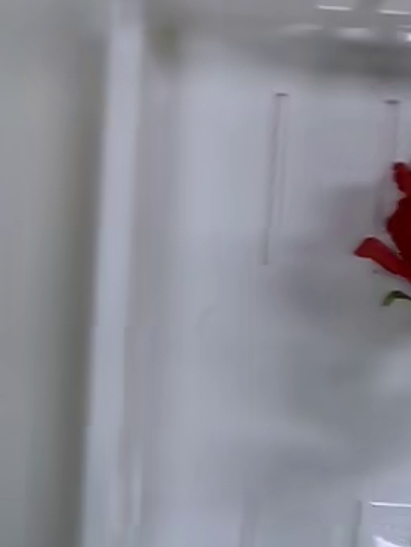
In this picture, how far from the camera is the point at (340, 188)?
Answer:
roughly 26.2 cm
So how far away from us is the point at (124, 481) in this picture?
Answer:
roughly 26.5 cm
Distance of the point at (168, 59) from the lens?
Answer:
roughly 25.2 cm
